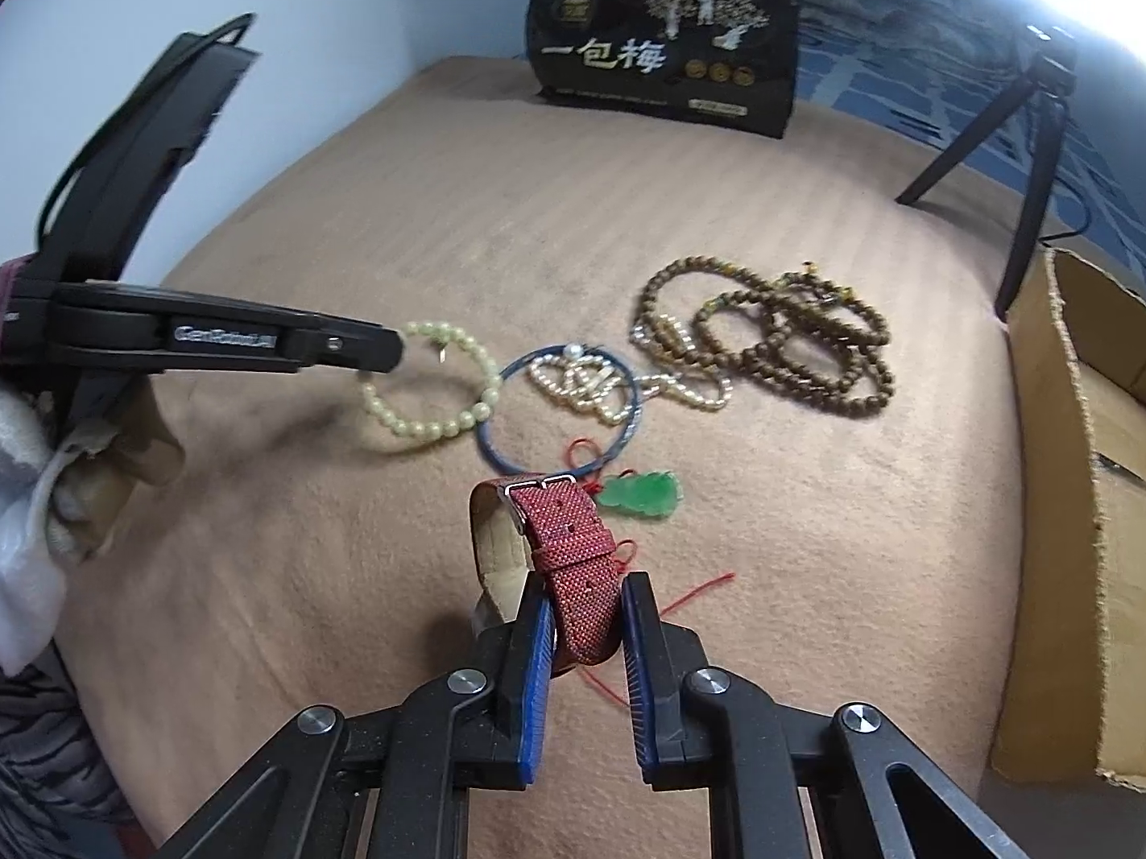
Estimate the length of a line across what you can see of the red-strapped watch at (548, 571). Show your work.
True span ~ 4.8 cm
Endpoints: (532, 478), (566, 669)
Span in the image = sqrt((566 - 532)**2 + (669 - 478)**2) = 194 px
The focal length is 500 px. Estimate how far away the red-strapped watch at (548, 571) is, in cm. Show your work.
Distance = focal length * true span / span in the image = 500 * 4.8 / 194 = 12.4 cm
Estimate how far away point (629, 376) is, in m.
0.211
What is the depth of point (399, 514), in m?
0.192
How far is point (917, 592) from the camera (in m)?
0.152
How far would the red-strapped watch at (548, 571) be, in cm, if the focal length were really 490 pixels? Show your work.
Distance = focal length * true span / span in the image = 490 * 4.8 / 194 = 12.1 cm
